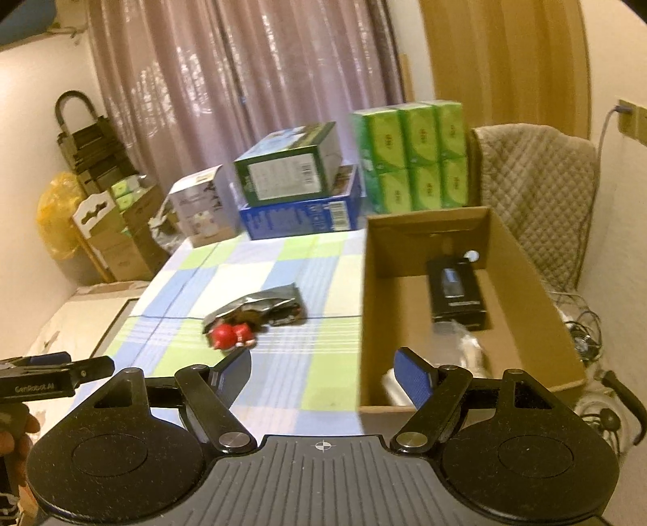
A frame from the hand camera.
Of the open box at 526,283 and pixel 215,242, the one nearer the lens is the open box at 526,283.
The photo places the black box at 457,291 at a depth of 41.9 centimetres.
The open box at 526,283 and the black box at 457,291 sit about 11.3 centimetres from each other.
The estimated depth of pixel 418,79 from the camera is 77.1 centimetres.
Taking depth into account, pixel 211,274 and pixel 190,290 are 6.4 centimetres apart.
Depth-wise, of pixel 341,218 and pixel 438,406, the nearer is pixel 438,406.
In camera coordinates, pixel 211,274 has a depth of 69.5 centimetres.
The camera sees pixel 407,30 at a depth of 70.4 centimetres.
